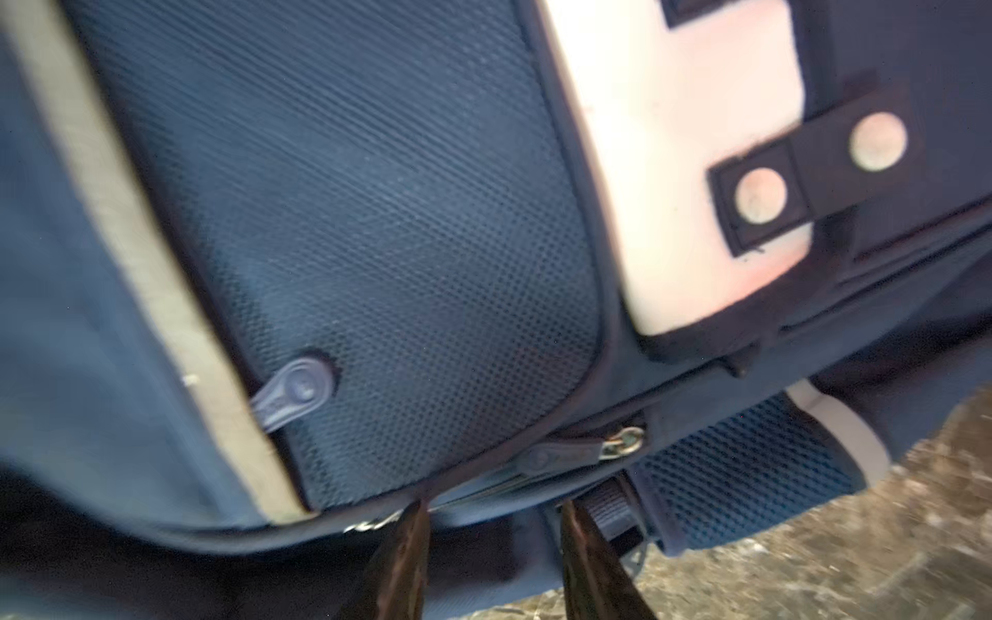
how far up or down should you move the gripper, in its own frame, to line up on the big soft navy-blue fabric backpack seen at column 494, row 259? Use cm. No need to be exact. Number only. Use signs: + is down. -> -6
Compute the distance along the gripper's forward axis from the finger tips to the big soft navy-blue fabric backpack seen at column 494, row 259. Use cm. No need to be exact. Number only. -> 2
